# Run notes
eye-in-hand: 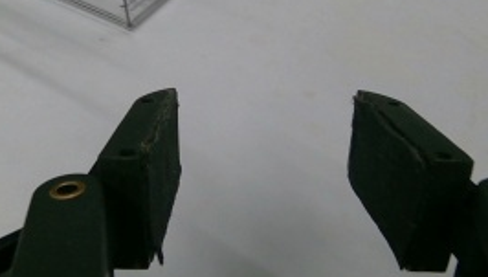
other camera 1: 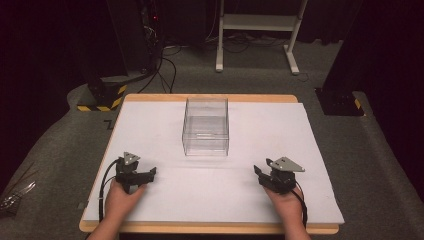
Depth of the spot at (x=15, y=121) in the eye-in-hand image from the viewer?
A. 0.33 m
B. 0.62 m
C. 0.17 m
C
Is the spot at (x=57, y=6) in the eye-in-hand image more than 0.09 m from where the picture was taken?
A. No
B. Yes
B
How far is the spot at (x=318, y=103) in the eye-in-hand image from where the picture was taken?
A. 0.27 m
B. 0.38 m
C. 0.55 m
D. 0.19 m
D
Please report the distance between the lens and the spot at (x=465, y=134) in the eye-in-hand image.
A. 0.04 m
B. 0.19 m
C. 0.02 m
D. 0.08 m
B
